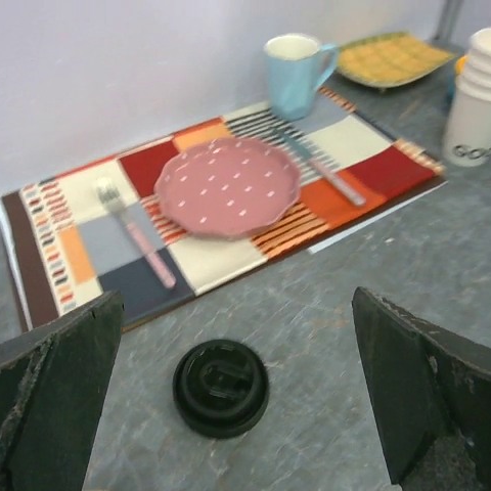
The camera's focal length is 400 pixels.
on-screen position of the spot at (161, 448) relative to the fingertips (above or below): below
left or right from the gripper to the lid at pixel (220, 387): left
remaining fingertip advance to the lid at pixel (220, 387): 0.052 metres
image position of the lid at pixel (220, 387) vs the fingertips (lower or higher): lower
